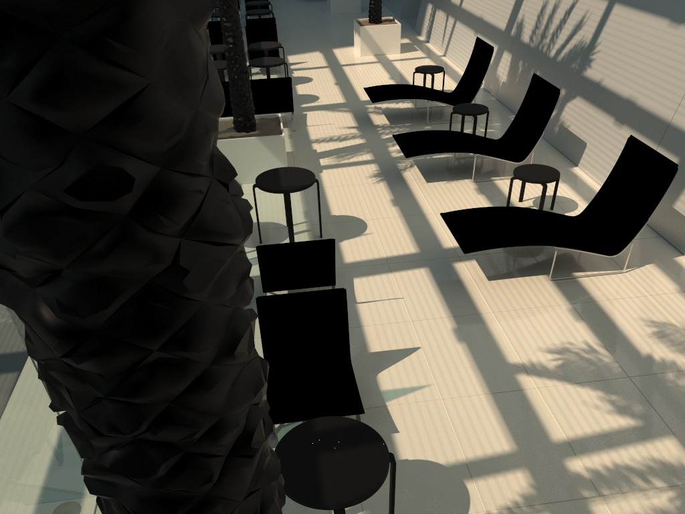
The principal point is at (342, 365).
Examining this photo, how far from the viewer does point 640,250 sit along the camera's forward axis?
661 cm

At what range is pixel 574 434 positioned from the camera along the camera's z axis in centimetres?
449

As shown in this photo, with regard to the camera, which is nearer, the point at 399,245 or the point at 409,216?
the point at 399,245

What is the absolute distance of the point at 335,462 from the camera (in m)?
3.35

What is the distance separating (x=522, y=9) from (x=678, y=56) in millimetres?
4696

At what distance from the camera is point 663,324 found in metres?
5.53

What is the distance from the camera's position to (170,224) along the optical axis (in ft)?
1.55

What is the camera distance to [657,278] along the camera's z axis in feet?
20.2

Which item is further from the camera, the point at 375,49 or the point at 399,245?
the point at 375,49

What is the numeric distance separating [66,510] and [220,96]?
12.0ft

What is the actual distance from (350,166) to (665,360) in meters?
5.48

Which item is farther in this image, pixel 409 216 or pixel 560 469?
pixel 409 216

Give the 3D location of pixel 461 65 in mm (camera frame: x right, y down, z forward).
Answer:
(2654, -6694, 13034)

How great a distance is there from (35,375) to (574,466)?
3.64 m

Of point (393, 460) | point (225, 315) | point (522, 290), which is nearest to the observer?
point (225, 315)

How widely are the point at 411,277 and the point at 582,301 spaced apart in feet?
5.77

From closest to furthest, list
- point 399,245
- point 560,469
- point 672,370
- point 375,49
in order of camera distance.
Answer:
1. point 560,469
2. point 672,370
3. point 399,245
4. point 375,49

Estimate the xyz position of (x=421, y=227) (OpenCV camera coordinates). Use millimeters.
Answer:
(973, -1703, 7218)

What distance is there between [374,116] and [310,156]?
220cm

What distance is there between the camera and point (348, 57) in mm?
14235

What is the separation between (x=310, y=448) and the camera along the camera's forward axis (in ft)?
11.3

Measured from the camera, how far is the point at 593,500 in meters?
4.02

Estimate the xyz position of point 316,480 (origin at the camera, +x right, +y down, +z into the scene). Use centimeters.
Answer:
(-15, 64, 325)
